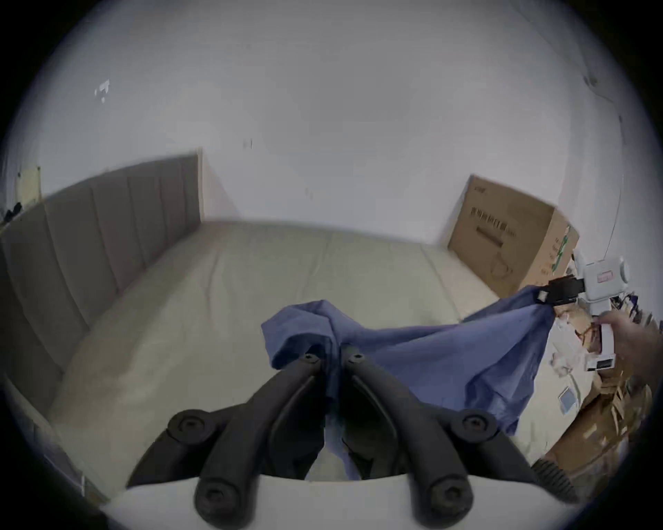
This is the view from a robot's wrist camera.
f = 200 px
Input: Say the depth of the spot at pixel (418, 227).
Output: 1087 mm
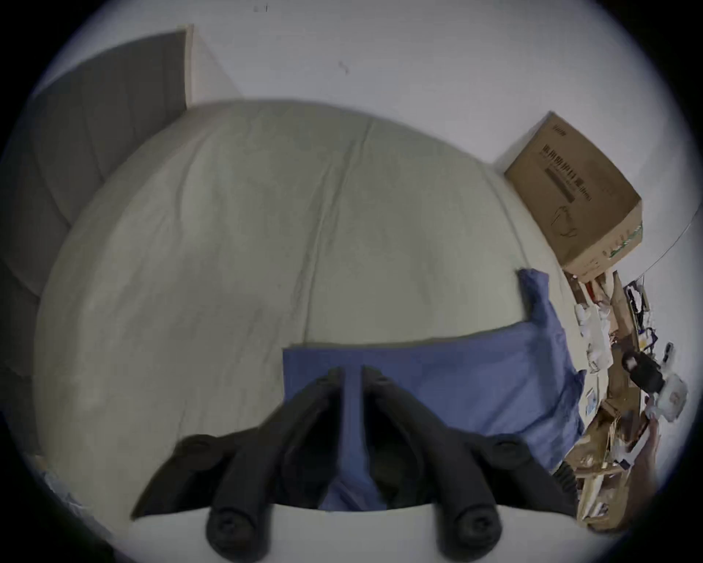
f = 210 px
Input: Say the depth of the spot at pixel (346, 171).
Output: 328 mm
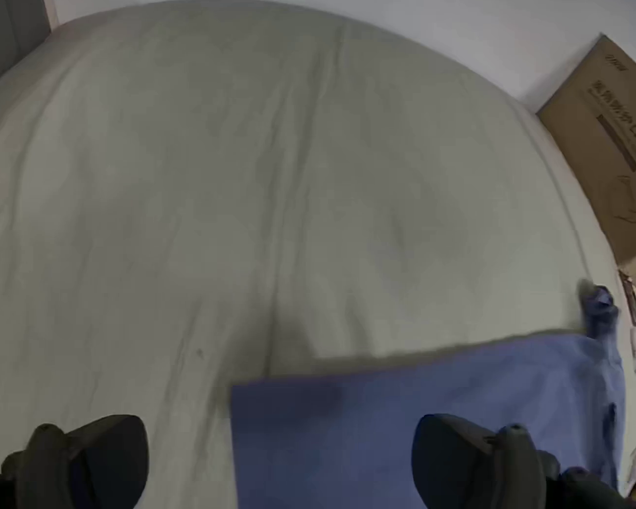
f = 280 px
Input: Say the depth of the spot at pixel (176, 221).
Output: 157 mm
